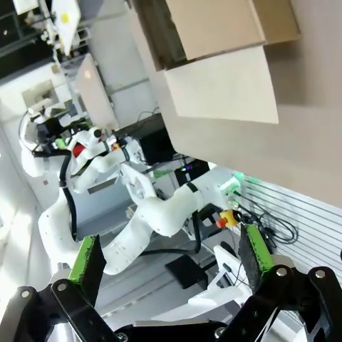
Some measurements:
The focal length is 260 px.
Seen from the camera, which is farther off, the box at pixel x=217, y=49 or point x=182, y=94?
Point x=182, y=94
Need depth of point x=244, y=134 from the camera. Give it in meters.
0.650m
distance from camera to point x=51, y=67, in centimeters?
475.5cm
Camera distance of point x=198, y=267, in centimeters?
308.2cm
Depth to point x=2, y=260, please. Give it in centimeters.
256.2cm
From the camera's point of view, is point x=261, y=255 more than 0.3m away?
No
